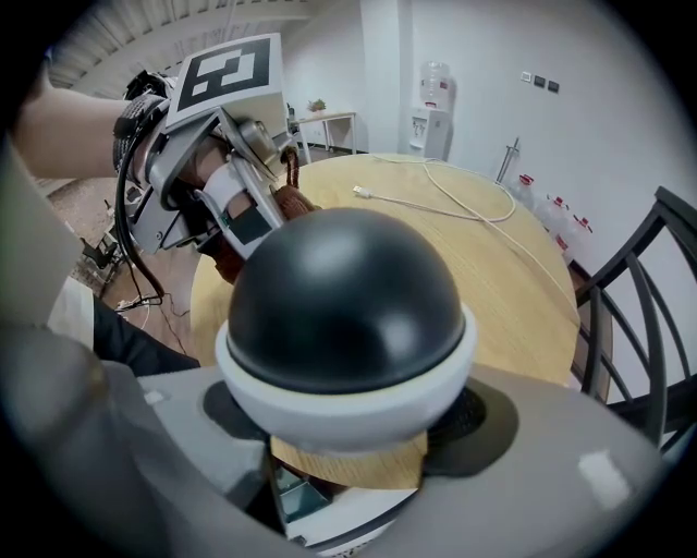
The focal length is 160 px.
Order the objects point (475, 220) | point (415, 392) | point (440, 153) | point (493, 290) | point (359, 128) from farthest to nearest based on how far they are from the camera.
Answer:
point (359, 128) > point (440, 153) > point (475, 220) > point (493, 290) > point (415, 392)

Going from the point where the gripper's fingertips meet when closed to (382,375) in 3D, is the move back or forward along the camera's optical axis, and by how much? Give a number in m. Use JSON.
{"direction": "back", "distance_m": 0.041}

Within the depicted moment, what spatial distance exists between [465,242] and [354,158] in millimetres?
343

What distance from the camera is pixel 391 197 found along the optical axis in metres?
0.231

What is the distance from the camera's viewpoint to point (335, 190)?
0.854 feet

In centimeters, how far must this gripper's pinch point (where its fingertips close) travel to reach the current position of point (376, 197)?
21.5

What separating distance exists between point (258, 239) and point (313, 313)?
49 mm

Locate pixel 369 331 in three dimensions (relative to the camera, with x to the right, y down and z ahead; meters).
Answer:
(0.007, 0.024, 0.066)

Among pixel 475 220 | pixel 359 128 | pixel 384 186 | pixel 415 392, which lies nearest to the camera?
pixel 415 392

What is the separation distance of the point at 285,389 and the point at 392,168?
15.13 inches

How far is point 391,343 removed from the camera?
0.066 m

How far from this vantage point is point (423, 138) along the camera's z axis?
3.780 ft

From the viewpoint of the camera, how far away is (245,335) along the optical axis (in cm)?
7.4

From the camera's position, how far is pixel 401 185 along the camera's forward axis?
0.254 metres

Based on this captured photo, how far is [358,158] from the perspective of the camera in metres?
0.360

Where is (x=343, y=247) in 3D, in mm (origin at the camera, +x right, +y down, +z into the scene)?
(-4, -12, 75)

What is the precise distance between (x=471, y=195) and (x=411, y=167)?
14.3 cm

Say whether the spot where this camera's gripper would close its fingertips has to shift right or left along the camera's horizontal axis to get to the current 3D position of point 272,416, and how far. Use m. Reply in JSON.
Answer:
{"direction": "left", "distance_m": 0.031}

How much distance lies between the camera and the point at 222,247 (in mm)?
97

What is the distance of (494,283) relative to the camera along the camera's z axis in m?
0.135

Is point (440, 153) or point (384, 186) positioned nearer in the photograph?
point (384, 186)

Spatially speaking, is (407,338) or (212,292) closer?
(407,338)

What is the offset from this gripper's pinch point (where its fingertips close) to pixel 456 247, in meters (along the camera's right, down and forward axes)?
(0.122, -0.083, 0.058)

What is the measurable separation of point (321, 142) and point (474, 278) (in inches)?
138.39

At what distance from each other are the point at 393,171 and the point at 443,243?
212mm

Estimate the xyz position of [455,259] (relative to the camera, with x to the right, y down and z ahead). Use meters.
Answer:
(0.107, -0.016, 0.155)

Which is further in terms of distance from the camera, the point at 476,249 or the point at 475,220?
the point at 475,220
